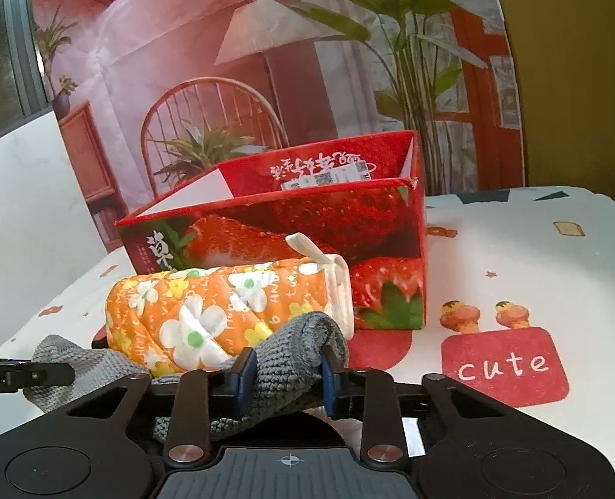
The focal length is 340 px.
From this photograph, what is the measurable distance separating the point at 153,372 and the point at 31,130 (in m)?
1.245

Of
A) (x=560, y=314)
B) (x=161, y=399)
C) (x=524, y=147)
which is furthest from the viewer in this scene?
(x=524, y=147)

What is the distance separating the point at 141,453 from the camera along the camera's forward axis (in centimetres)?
4.9

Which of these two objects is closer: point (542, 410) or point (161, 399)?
point (161, 399)

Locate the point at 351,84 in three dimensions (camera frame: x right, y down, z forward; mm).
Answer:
(91, -329, 615)

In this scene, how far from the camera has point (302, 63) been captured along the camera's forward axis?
24.25 inches

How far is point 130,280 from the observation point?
0.806 feet

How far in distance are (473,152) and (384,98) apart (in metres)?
0.204

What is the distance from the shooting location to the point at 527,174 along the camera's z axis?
1.898 feet

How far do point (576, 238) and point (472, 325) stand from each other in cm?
22.0

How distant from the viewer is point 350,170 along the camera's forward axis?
0.442 metres

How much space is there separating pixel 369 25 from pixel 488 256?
0.495m

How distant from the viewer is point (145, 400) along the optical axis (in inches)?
2.86

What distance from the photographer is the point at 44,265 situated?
994 mm

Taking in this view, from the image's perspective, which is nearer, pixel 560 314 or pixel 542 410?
pixel 542 410

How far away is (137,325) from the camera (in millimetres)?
225

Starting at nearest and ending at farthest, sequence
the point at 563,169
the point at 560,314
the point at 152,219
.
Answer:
the point at 560,314
the point at 152,219
the point at 563,169

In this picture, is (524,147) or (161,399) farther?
(524,147)

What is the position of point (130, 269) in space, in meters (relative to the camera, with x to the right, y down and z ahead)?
(-0.319, 0.032, 0.552)

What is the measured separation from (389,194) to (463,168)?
0.497m

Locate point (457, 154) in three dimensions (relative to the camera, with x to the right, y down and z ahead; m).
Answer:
(0.299, -0.194, 0.613)

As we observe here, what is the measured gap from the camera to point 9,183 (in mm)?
856

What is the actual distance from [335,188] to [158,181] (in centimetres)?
75.3
